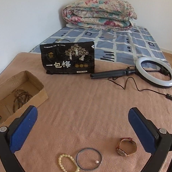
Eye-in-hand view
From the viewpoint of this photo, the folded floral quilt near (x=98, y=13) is 950 mm away.
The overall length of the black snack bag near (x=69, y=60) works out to 235 mm.
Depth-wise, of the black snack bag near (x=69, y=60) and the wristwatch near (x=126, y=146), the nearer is the wristwatch.
